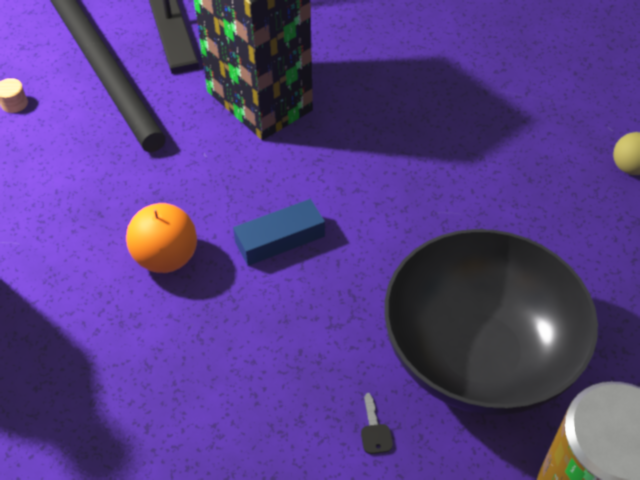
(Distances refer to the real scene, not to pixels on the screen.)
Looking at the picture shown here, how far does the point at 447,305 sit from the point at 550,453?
0.558ft

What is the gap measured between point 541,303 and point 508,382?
0.074 meters

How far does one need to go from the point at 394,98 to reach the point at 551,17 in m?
0.220

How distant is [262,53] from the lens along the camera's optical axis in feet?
2.601

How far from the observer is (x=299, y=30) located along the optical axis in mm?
807

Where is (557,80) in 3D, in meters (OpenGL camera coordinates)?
(0.246, 0.165, -0.924)

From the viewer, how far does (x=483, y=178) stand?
84.2 centimetres

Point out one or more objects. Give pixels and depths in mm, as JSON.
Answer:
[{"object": "bowl", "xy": [490, 321], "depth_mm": 740}, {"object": "cylinder", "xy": [12, 96], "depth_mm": 884}]

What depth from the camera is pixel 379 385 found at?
0.709m

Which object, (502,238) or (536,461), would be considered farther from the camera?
(502,238)

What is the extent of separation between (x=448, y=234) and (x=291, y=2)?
0.805ft

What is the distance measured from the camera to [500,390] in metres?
0.700

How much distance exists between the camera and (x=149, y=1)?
993 mm

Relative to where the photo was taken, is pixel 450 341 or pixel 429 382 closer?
pixel 429 382

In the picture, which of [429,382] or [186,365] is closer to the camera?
[429,382]

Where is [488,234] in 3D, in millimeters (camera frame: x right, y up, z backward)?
(138, 5, -732)

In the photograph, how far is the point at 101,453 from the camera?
0.676 meters

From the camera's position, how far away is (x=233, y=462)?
67.1 centimetres
